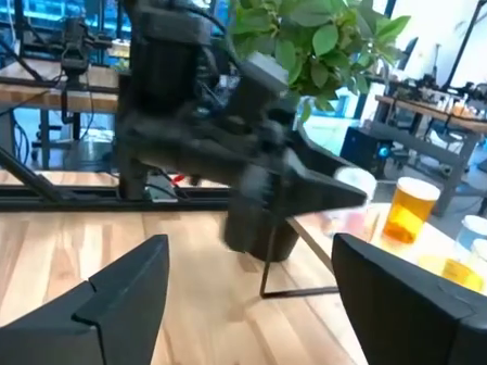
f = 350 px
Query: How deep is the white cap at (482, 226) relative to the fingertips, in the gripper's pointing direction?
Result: 206 mm from the fingertips.
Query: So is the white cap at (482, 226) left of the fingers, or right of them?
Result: Confirmed: right.
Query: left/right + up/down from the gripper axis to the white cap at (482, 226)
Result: Move the gripper 236 mm right and 93 mm down.
